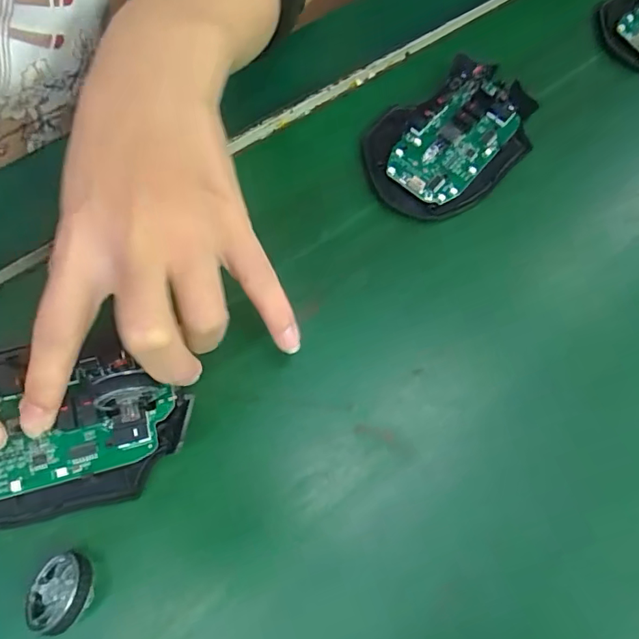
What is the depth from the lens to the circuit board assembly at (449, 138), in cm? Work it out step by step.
Edges: (376, 196), (521, 84)
True span across the view: about 10.7 cm
Apparent span = sqrt((521 - 376)^2 + (196 - 84)^2) = 183 px
Focal length: about 510 px
Distance = focal length * true span / apparent span = 510 * 10.7 / 183 = 29.8 cm
